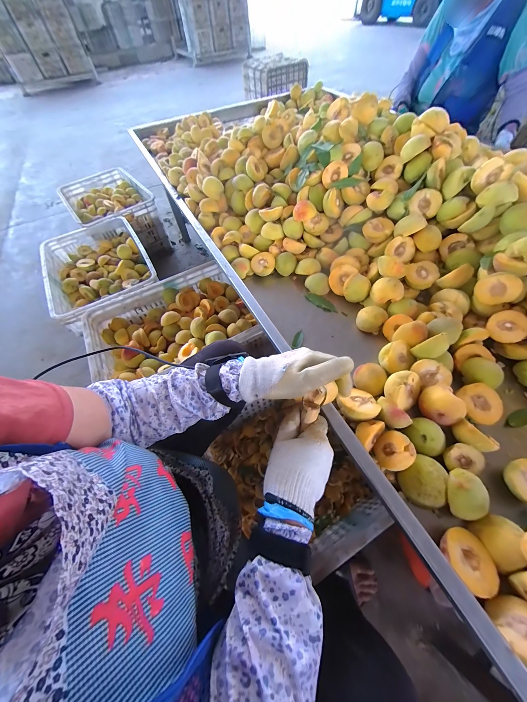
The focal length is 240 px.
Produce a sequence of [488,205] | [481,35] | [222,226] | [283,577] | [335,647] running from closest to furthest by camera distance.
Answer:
1. [283,577]
2. [335,647]
3. [488,205]
4. [222,226]
5. [481,35]

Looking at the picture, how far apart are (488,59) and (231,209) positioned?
49.47 inches

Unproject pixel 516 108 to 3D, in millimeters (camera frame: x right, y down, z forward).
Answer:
(1002, -964, 933)

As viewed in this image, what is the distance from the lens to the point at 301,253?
1.964ft

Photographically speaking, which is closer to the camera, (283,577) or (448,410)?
(283,577)

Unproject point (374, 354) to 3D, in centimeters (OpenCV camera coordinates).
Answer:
(22.4, 0.6, 47.4)

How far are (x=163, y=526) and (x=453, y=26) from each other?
1.910m

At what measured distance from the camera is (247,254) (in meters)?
0.595

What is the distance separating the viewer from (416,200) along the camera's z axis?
0.526 meters

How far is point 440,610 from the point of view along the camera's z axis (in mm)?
543

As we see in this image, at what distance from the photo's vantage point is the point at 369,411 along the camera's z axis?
35.7cm

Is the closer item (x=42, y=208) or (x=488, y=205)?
(x=488, y=205)

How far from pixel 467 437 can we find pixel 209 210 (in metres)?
0.769

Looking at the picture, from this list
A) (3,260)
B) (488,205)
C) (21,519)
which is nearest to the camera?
(21,519)

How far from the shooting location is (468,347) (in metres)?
0.424

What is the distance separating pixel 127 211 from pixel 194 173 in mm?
558

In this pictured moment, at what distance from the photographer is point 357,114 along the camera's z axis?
0.582 metres

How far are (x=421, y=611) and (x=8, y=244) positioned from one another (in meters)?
2.492

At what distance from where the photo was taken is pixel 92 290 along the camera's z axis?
0.913m

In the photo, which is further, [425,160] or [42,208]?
[42,208]

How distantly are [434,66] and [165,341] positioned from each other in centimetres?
169.0

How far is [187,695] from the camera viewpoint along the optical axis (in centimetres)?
16.7

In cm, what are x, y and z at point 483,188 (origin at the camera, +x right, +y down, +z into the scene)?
(42.6, -31.5, 45.6)
